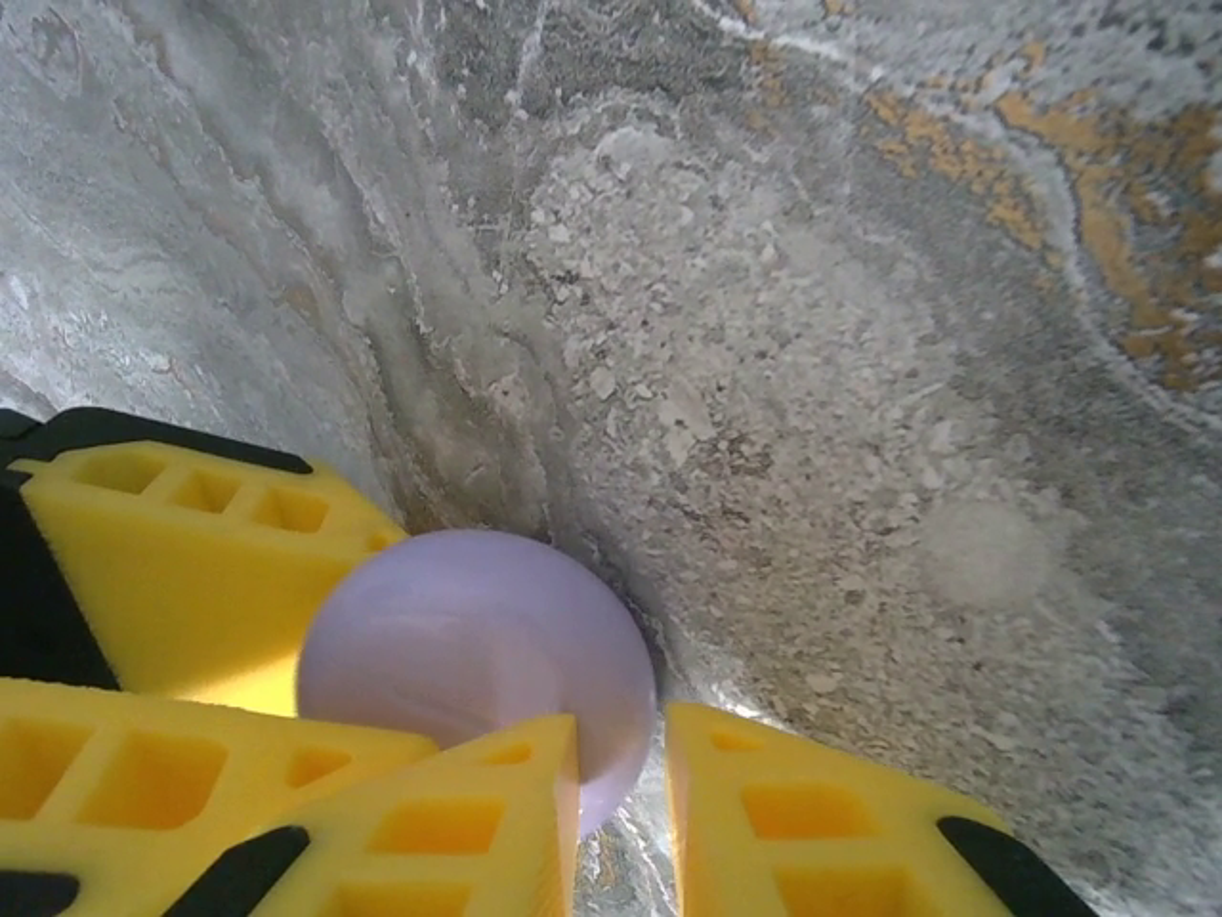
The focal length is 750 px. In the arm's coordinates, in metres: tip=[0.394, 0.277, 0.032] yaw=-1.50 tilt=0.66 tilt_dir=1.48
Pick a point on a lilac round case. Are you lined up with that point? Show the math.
Lilac round case: pixel (464, 635)
Spot straight below the gripper: (622, 741)
Error right in the picture ≈ -0.016 m
Error up in the picture ≈ 0.015 m
Picture right, in the arm's axes = (cos(yaw), sin(yaw)) = (cos(-1.50), sin(-1.50)) = (0.071, -0.997)
Picture up, in the arm's axes = (-sin(yaw), cos(yaw)) = (0.997, 0.071)
Move = error right * picture right + error up * picture up = -0.016 * (0.071, -0.997) + 0.015 * (0.997, 0.071) = (0.014, 0.017) m
Target = tip + move = (0.394, 0.277) + (0.014, 0.017) = (0.408, 0.294) m
Length of the move = sqrt(0.014^2 + 0.017^2) = 0.022 m
Lined up (within 0.02 m)? 0.022 >= 0.02, so no
